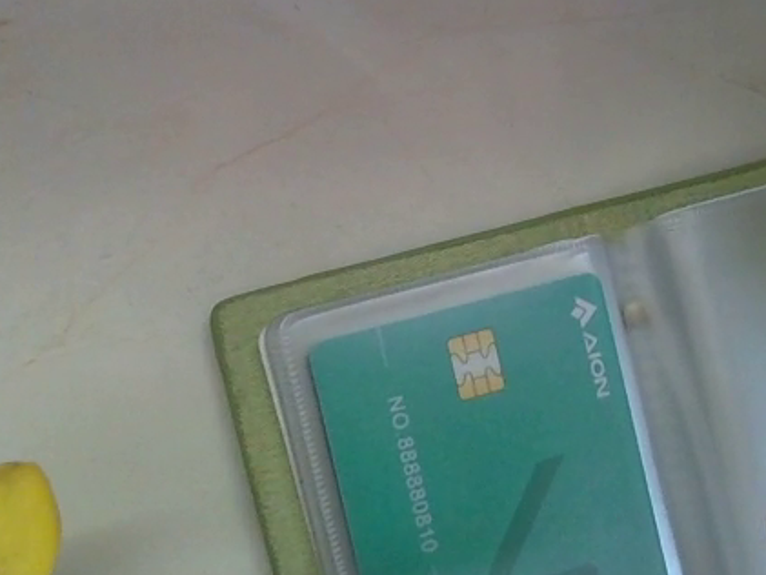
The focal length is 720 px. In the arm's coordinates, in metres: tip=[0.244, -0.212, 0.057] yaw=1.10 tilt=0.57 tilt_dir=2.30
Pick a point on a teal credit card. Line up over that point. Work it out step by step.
Teal credit card: at (484, 450)
Where the gripper would land: (373, 450)
Offset right in the image: about 0.019 m
Offset up in the image: about -0.002 m
Image right, in the arm's axes = (cos(yaw), sin(yaw)) = (cos(1.10), sin(1.10)) = (0.454, 0.891)
Image up, in the arm's axes = (-sin(yaw), cos(yaw)) = (-0.891, 0.454)
Move = offset right * image right + offset up * image up = 0.019 * (0.454, 0.891) + (-0.002) * (-0.891, 0.454) = (0.010, 0.016) m
Target = tip + move = (0.244, -0.212) + (0.010, 0.016) = (0.254, -0.196) m
Length of the move = sqrt(0.010^2 + 0.016^2) = 0.019 m
Lined up before moving (within 0.02 m)? 0.019 < 0.02, so yes
